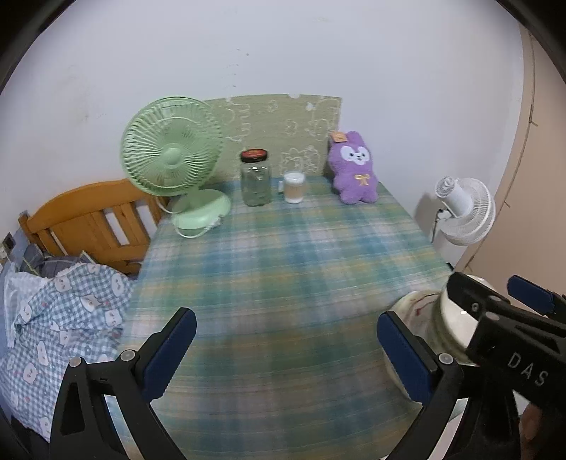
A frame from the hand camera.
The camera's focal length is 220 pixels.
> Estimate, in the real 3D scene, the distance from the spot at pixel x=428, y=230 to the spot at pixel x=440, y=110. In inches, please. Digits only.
25
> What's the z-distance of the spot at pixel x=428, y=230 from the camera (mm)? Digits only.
960
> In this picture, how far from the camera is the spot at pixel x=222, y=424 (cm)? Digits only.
21
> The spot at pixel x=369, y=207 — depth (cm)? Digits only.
58
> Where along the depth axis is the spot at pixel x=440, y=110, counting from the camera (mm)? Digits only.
526
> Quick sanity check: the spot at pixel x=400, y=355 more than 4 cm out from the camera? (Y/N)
Y
